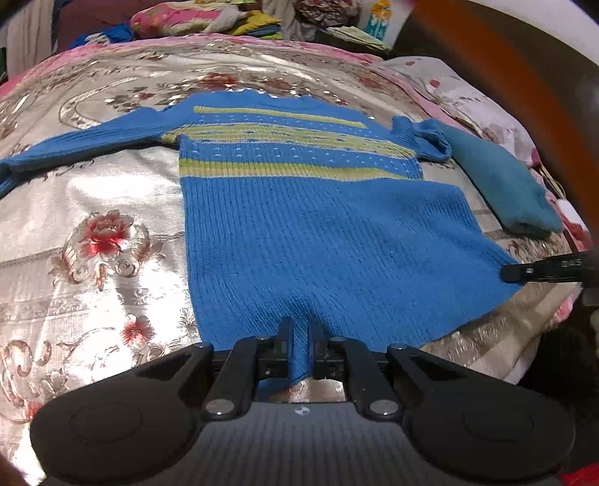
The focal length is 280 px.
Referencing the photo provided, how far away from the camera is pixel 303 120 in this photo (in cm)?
39.1

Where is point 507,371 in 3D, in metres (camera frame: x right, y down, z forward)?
(0.216, 0.117, 0.216)

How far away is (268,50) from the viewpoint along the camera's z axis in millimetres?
754

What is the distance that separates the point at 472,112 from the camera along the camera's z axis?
65.0cm

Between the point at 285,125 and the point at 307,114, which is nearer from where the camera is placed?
the point at 285,125

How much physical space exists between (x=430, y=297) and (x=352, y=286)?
0.065m

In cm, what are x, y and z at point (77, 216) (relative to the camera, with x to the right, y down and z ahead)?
(-20.1, -3.9, 18.9)

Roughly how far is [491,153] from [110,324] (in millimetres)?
657

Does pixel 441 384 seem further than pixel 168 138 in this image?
No

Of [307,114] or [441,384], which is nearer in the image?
[441,384]

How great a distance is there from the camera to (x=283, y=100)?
423 mm

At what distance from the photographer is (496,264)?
0.757ft

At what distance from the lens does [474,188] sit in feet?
1.475

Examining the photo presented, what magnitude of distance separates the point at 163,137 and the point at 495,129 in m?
0.840

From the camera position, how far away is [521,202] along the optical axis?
1.253 feet

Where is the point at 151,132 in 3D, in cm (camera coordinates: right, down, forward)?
(-17.2, -14.7, 26.4)

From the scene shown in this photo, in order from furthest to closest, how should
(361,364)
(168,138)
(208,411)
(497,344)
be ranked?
1. (168,138)
2. (497,344)
3. (361,364)
4. (208,411)

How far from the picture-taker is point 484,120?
2.053ft

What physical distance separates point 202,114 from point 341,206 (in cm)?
23.7

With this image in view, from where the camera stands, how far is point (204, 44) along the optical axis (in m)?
0.667

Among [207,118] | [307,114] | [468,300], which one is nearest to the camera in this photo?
[468,300]

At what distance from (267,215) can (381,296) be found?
0.119 m

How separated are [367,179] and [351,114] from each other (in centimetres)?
22.6
